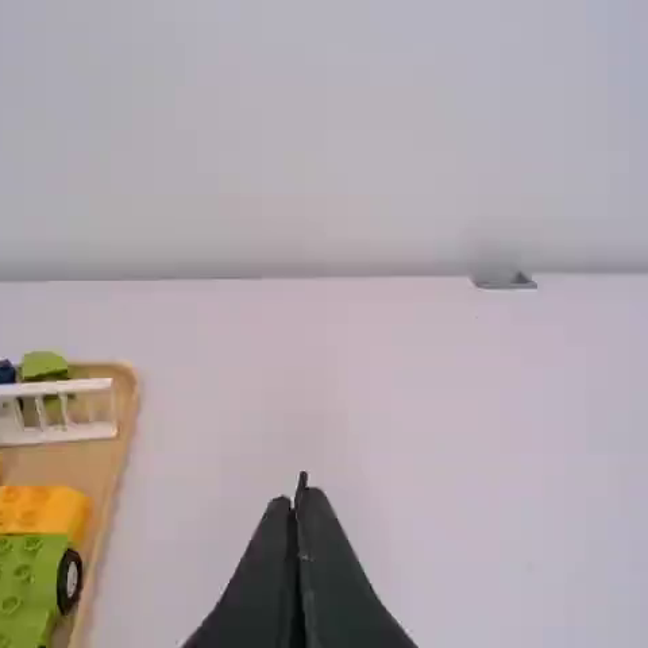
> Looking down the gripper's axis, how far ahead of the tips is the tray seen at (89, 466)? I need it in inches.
7.7 inches forward.
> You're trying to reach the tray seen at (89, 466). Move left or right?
I'd say left.
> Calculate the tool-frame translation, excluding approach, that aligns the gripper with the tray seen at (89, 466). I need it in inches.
It's 5.3 inches left and 6.2 inches down in the gripper's frame.
